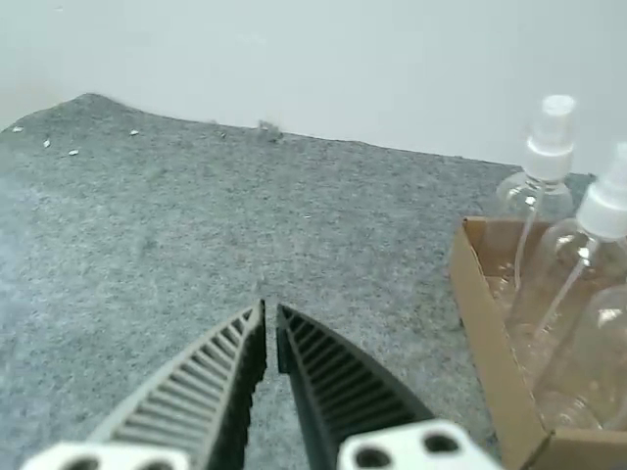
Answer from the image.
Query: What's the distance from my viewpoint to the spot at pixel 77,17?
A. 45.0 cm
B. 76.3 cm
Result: A
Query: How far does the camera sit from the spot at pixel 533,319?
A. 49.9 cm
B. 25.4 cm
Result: B
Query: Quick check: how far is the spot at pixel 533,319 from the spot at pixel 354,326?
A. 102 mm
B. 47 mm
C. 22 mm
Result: A
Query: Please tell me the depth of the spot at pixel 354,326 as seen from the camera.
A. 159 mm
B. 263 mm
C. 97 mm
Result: B
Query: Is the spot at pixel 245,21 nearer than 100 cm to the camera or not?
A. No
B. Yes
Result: B
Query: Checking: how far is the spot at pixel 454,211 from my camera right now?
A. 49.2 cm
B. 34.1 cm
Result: B
